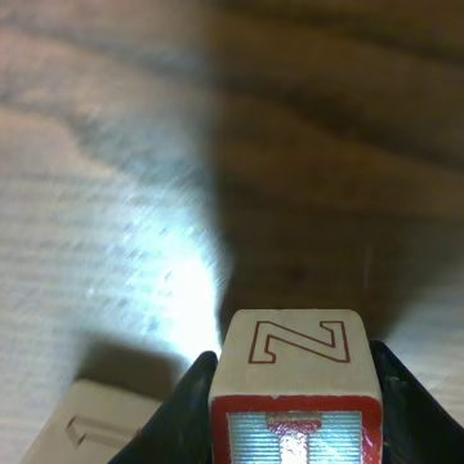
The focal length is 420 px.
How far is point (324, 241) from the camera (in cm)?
9.0
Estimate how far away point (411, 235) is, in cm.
8.8
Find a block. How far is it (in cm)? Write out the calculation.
Pixel: (294, 388)
Edges: (212, 386), (378, 386)
Size in pixels = 378 - 212 = 166 px
Actual size ≈ 3.0 cm
Depth = focal length · actual size / size in pixels = 420 · 3.0 / 166 = 7.6 cm
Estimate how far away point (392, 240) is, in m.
0.09
